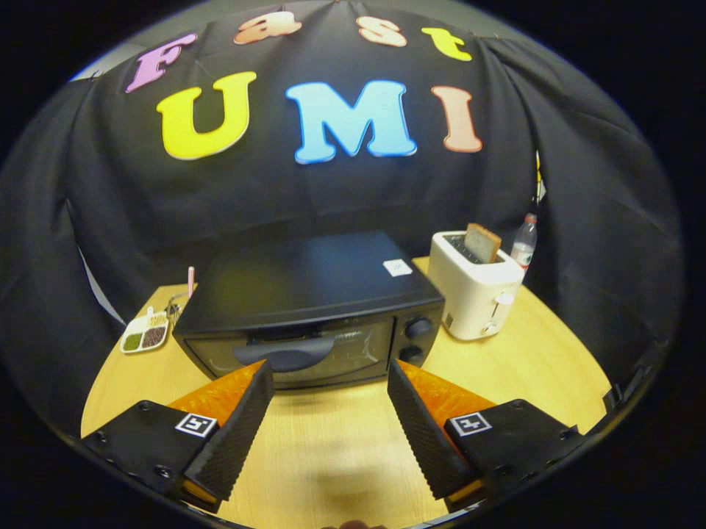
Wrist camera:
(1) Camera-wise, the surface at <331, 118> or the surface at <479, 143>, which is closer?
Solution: surface at <331, 118>
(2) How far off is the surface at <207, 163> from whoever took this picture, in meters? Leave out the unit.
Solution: 0.489
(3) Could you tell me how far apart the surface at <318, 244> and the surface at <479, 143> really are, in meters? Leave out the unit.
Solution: 0.675
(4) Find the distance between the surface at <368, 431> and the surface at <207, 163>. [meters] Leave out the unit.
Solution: 0.746
